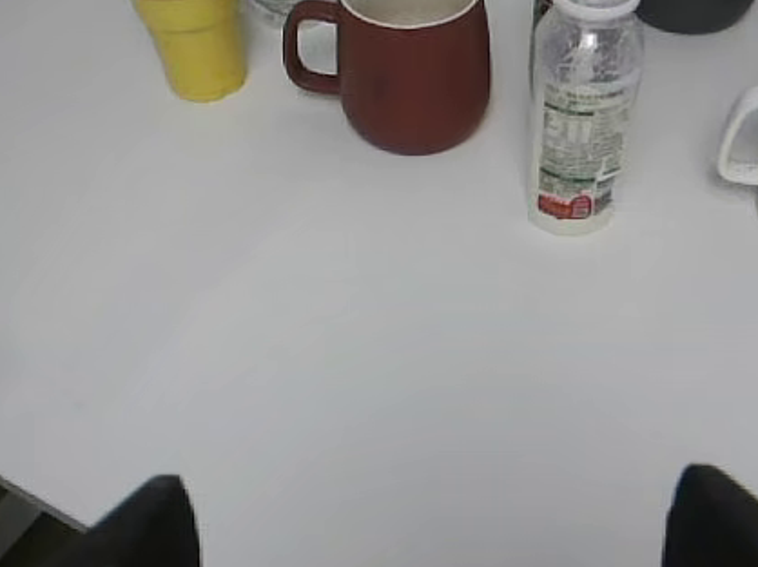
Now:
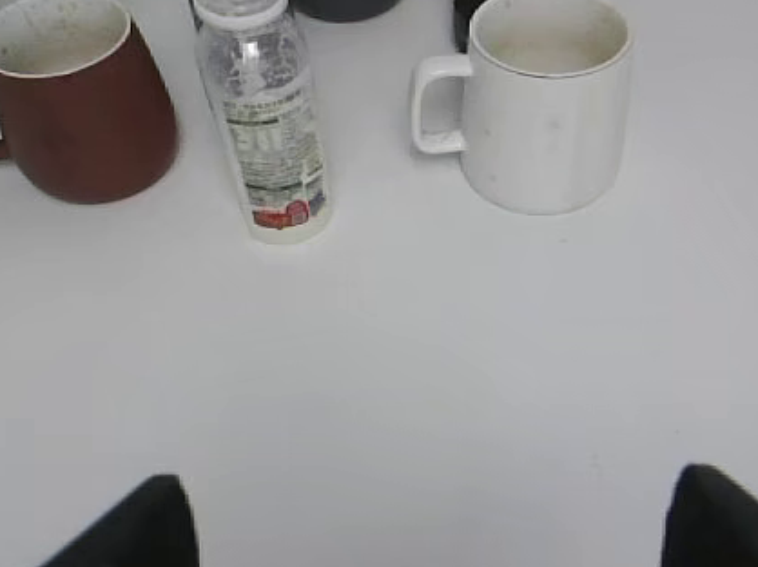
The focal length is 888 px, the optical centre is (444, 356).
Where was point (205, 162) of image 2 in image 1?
[507, 137]
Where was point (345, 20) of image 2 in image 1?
[677, 31]
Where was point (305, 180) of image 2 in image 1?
[599, 177]
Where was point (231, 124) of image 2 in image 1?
[547, 107]
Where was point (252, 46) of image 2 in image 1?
[592, 37]
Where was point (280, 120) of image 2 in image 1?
[595, 114]
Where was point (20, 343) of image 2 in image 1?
[301, 261]
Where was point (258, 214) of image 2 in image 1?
[543, 199]
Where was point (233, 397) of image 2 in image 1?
[470, 365]
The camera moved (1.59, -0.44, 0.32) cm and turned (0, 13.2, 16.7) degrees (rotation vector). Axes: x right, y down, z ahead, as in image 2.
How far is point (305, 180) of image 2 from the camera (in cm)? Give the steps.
In image 1: (599, 177)
Lens distortion: small
With the camera's turn undone = (599, 177) rotated by (0, -13.2, -16.7) degrees = (338, 171)
Disparity in x = 338 − 305 = 33 px
Pixels from centre = 338 − 444 = -106 px
Depth = (focal length × move right − pixels from centre × move ahead) / disparity = (888 × 1.59 − (-106) × 0.32) / 33 = (1411.92 − (-33.92)) / 33 = 1445.84 / 33 = 43.8 cm
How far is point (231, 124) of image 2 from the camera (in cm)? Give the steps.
In image 1: (547, 107)
Lens distortion: small
With the camera's turn undone = (547, 107) rotated by (0, -13.2, -16.7) degrees = (267, 115)
Disparity in x = 267 − 231 = 36 px
Pixels from centre = 267 − 444 = -177 px
Depth = (focal length × move right − pixels from centre × move ahead) / disparity = (888 × 1.59 − (-177) × 0.32) / 36 = (1411.92 − (-56.64)) / 36 = 1468.56 / 36 = 40.8 cm
